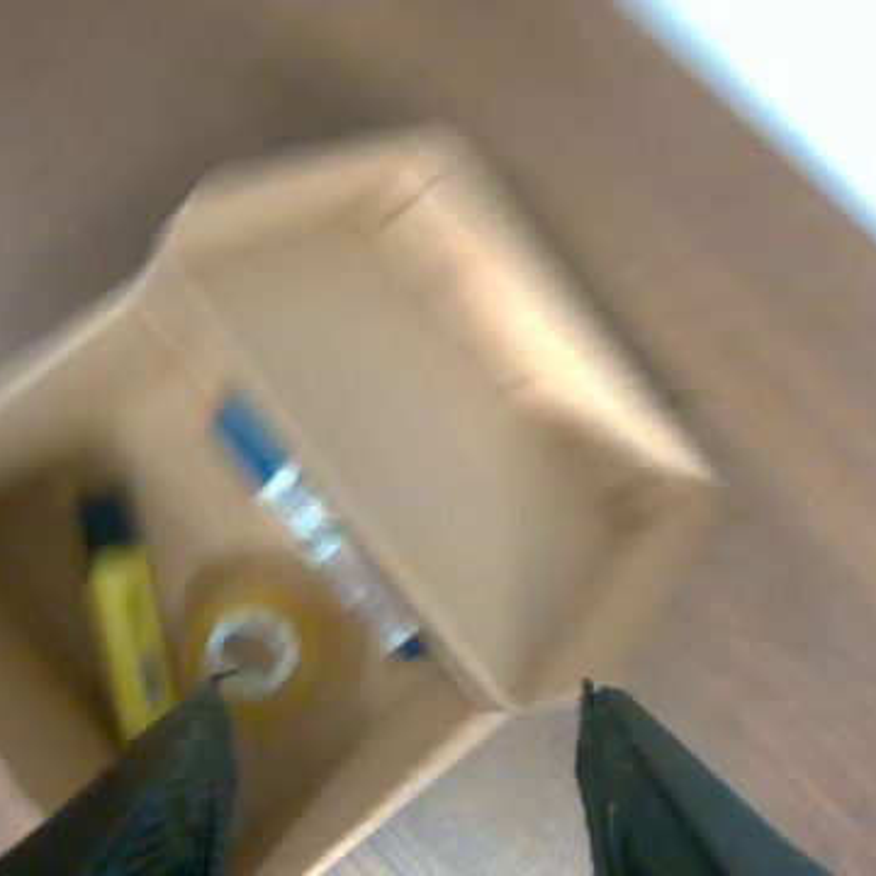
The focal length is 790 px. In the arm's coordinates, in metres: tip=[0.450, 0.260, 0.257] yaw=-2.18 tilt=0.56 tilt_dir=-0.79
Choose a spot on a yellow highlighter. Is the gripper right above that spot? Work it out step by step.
Yellow highlighter: pixel (122, 607)
Spot straight below the gripper: (348, 581)
Gap right in the picture: about -0.096 m
Gap up in the picture: about -0.011 m
Picture right, in the arm's axes = (cos(yaw), sin(yaw)) = (cos(-2.18), sin(-2.18)) = (-0.572, -0.820)
Picture up, in the arm's axes = (-sin(yaw), cos(yaw)) = (0.820, -0.572)
Move = gap right * picture right + gap up * picture up = -0.096 * (-0.572, -0.820) + (-0.011) * (0.820, -0.572) = (0.046, 0.085) m
Target = tip + move = (0.450, 0.260) + (0.046, 0.085) = (0.496, 0.345) m
Distance to move = sqrt(0.046^2 + 0.085^2) = 0.097 m
Lined up (within 0.02 m)? 0.097 >= 0.02, so no
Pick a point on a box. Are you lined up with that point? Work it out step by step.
Box: pixel (351, 293)
Spot straight below the gripper: (348, 581)
Gap right in the picture: about -0.003 m
Gap up in the picture: about 0.121 m
Picture right, in the arm's axes = (cos(yaw), sin(yaw)) = (cos(-2.18), sin(-2.18)) = (-0.572, -0.820)
Picture up, in the arm's axes = (-sin(yaw), cos(yaw)) = (0.820, -0.572)
Move = gap right * picture right + gap up * picture up = -0.003 * (-0.572, -0.820) + 0.121 * (0.820, -0.572) = (0.101, -0.067) m
Target = tip + move = (0.450, 0.260) + (0.101, -0.067) = (0.551, 0.193) m
Distance to move = sqrt(0.101^2 + (-0.067)^2) = 0.121 m
Lined up (within 0.02 m)? 0.121 >= 0.02, so no
